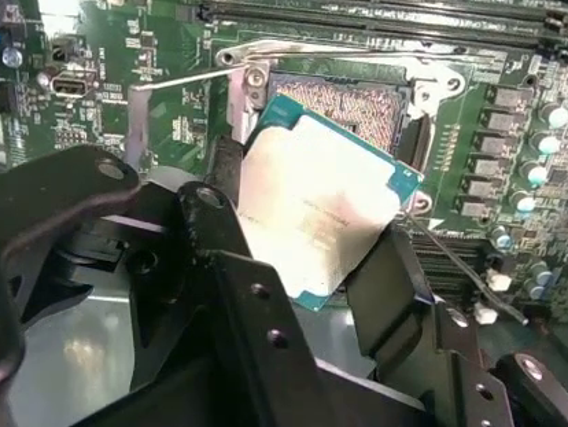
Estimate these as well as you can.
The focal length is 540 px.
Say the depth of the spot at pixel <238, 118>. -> 22 centimeters
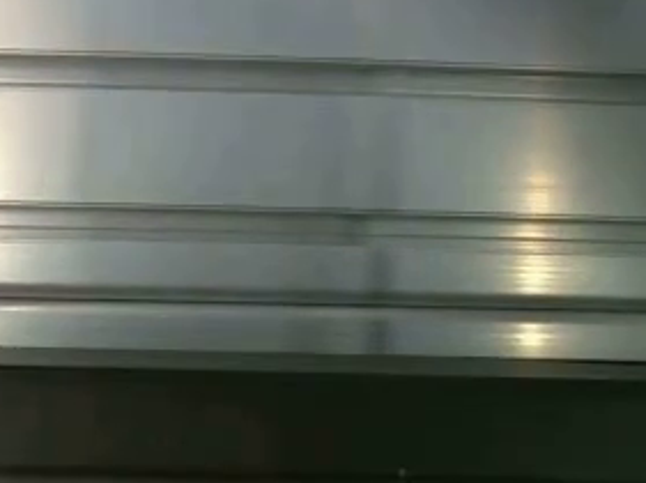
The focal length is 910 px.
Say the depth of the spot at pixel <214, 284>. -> 25 centimeters
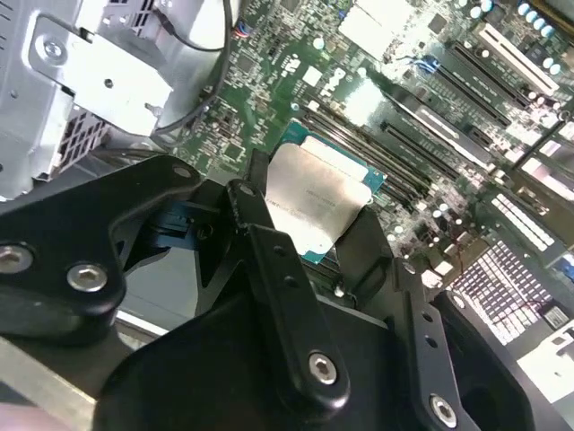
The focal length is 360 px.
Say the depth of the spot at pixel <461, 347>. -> 10 centimeters
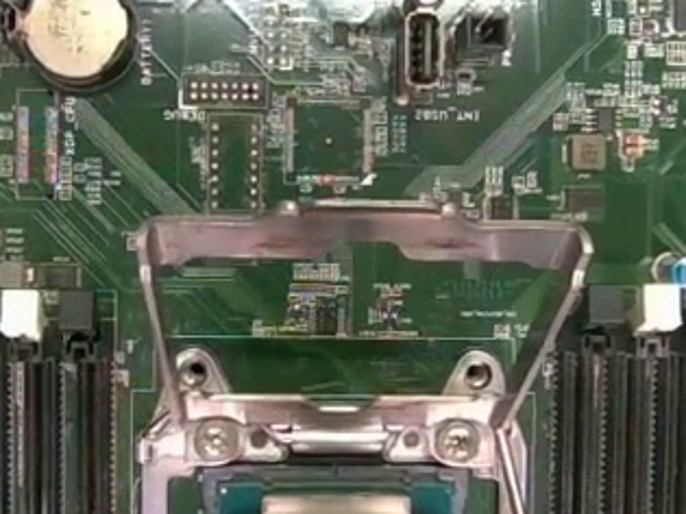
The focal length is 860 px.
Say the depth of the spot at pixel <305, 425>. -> 17 centimeters
